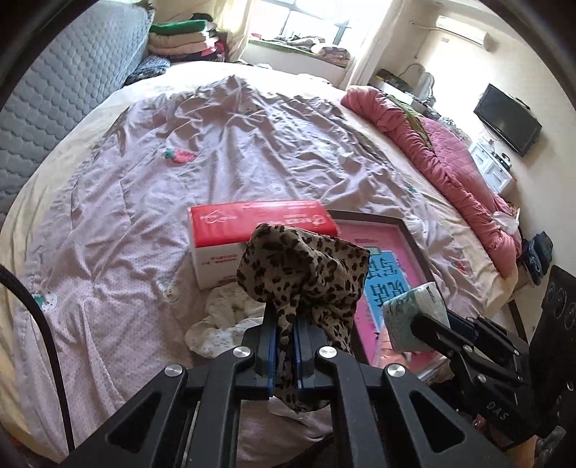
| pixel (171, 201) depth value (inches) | 13 |
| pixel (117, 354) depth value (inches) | 7 |
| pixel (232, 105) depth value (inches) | 21 |
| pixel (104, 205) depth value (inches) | 10 |
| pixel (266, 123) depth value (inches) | 21 |
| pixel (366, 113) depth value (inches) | 38 |
